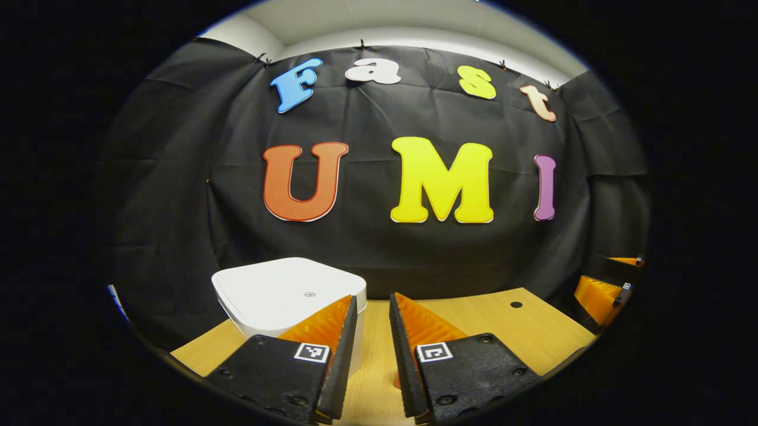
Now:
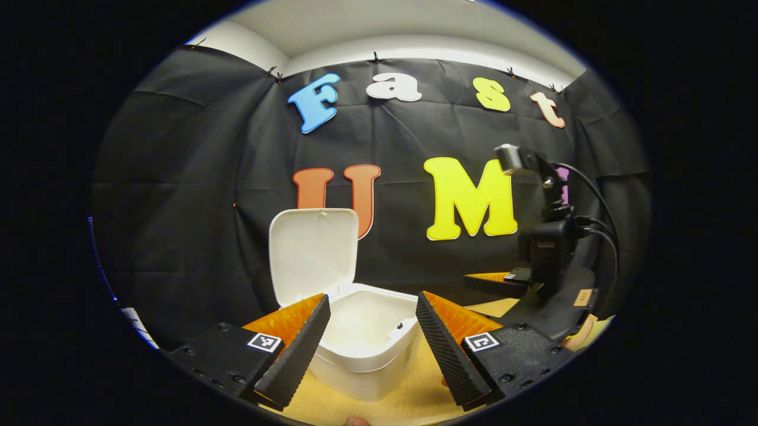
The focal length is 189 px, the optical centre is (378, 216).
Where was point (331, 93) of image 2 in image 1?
[311, 76]
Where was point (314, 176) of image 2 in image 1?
[283, 153]
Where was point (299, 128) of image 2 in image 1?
[276, 108]
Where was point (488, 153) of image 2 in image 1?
[464, 137]
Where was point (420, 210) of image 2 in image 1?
[385, 189]
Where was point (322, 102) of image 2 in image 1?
[301, 84]
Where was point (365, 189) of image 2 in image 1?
[330, 165]
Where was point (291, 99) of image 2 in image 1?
[274, 82]
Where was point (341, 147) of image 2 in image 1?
[314, 126]
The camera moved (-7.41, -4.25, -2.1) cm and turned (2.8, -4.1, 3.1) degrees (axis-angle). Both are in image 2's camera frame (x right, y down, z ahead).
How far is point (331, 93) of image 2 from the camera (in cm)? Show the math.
Same point in image 1: (311, 76)
Lens distortion: too large to triangulate
Depth by eye ≈ 61.1 cm
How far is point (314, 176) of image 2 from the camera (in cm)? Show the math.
Same point in image 1: (283, 153)
Lens distortion: too large to triangulate
Depth by eye ≈ 60.0 cm
